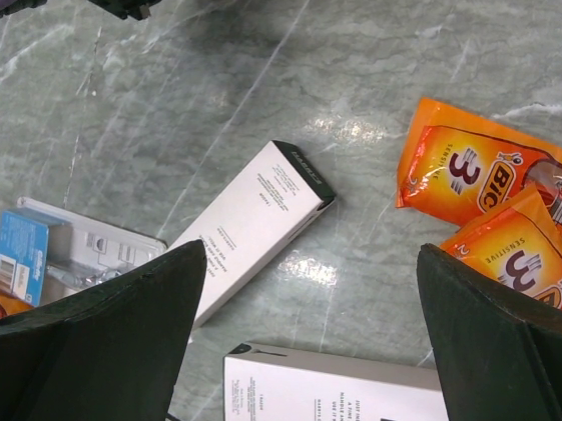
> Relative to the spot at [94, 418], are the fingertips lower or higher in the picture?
higher
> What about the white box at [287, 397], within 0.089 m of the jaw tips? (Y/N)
N
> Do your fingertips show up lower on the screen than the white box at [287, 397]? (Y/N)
N
